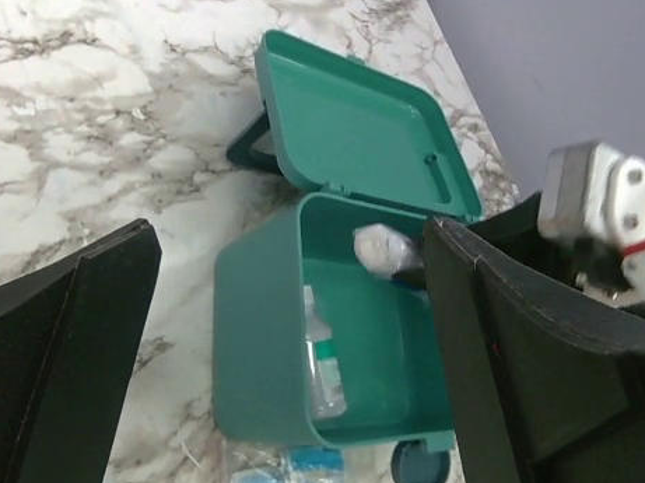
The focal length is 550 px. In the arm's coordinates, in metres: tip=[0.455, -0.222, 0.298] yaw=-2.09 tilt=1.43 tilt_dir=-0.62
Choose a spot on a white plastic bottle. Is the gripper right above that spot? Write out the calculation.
White plastic bottle: at (328, 392)
Going straight down, the gripper lands at: (43, 371)
Offset right in the image ~ 0.192 m
Offset up in the image ~ -0.003 m
Image right, in the arm's axes = (cos(yaw), sin(yaw)) = (cos(-2.09), sin(-2.09)) = (-0.496, -0.868)
Image up, in the arm's axes = (-sin(yaw), cos(yaw)) = (0.868, -0.496)
Move = offset right * image right + offset up * image up = 0.192 * (-0.496, -0.868) + (-0.003) * (0.868, -0.496) = (-0.098, -0.165) m
Goal = tip + move = (0.455, -0.222) + (-0.098, -0.165) = (0.357, -0.387) m
Distance to move = sqrt((-0.098)**2 + (-0.165)**2) = 0.192 m
Lined up (within 0.02 m)? 0.192 >= 0.02, so no
